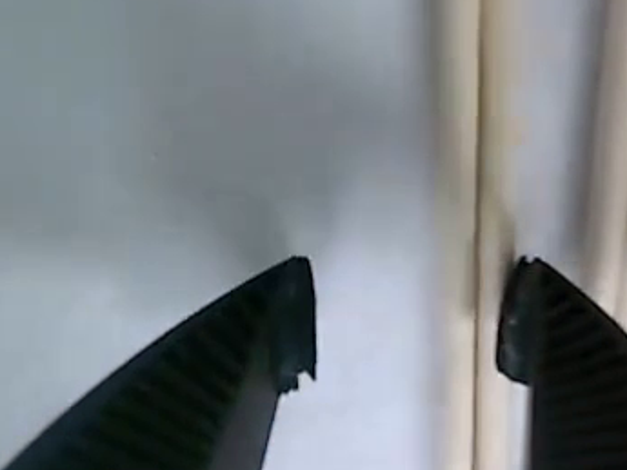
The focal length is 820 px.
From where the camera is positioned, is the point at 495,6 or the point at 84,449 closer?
the point at 84,449

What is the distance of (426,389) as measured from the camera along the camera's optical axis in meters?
0.165

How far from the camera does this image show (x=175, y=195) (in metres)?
0.148

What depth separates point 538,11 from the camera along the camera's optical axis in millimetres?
138

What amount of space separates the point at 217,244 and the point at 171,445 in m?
0.057

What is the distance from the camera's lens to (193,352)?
0.374 ft

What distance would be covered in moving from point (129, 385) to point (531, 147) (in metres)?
0.083

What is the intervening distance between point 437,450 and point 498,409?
0.059ft

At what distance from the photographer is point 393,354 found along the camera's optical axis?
162mm

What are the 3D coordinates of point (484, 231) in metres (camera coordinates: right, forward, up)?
(0.032, 0.154, 0.001)

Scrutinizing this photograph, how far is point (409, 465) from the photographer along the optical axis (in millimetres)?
172

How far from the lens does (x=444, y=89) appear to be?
0.470ft

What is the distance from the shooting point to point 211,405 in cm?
10.5

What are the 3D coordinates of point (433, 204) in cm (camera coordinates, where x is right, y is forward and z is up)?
(2.2, 15.1, 0.6)

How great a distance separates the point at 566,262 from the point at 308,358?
0.185ft

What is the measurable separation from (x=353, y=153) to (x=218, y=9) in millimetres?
34

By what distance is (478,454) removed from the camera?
16.3 centimetres

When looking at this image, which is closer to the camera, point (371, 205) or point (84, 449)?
point (84, 449)

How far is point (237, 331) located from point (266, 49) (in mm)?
50

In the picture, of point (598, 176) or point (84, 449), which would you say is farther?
point (598, 176)

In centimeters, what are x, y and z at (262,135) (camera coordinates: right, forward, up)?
(-0.9, 14.4, 1.8)
